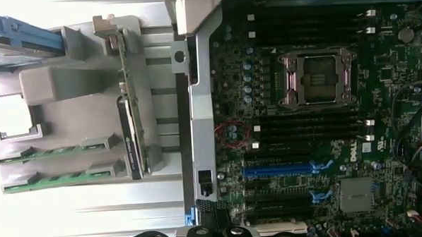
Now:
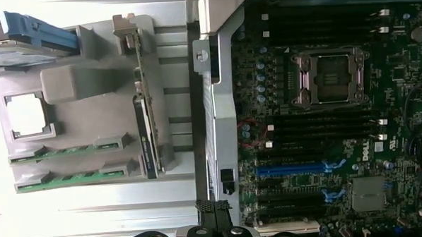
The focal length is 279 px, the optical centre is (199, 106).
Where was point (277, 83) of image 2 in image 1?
[264, 84]
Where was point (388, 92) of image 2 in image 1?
[375, 92]
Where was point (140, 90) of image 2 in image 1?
[124, 91]
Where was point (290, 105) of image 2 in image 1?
[277, 106]
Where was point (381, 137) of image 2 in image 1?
[368, 138]
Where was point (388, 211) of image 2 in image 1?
[376, 212]
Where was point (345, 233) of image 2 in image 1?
[333, 234]
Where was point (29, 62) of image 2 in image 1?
[14, 63]
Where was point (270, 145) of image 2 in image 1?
[257, 146]
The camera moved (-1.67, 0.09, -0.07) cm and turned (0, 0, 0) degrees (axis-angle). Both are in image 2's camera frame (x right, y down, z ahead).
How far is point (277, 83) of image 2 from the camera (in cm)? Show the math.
Match in image 1: (264, 84)
Lens distortion: small
Corrected for the turn = (264, 84) rotated by (0, 0, 0) degrees = (264, 84)
Disparity in x = 264 - 277 = -13 px
Pixels from centre = 264 - 199 = 65 px
Depth = (focal length * move right - pixels from centre * move ahead) / disparity = (279 * (-1.67) - 65 * (-0.07)) / (-13) = (-465.93 - (-4.55)) / (-13) = -461.38 / (-13) = 35.5 cm
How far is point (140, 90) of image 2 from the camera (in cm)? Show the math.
Match in image 1: (124, 91)
Lens distortion: small
Corrected for the turn = (124, 91) rotated by (0, 0, 0) degrees = (124, 91)
Disparity in x = 124 - 140 = -16 px
Pixels from centre = 124 - 199 = -75 px
Depth = (focal length * move right - pixels from centre * move ahead) / disparity = (279 * (-1.67) - (-75) * (-0.07)) / (-16) = (-465.93 - 5.25) / (-16) = -471.18 / (-16) = 29.4 cm
